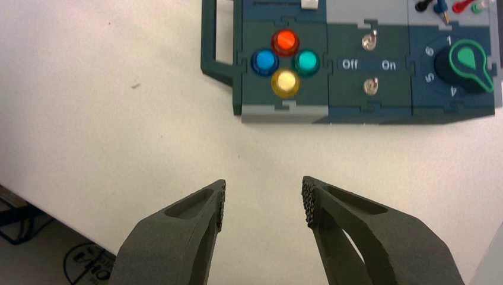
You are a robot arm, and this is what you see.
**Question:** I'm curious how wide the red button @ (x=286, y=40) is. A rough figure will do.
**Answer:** about 0.03m

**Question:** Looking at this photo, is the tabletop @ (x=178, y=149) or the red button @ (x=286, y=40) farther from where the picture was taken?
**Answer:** the tabletop

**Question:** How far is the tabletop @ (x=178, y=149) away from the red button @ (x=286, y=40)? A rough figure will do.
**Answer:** about 0.21m

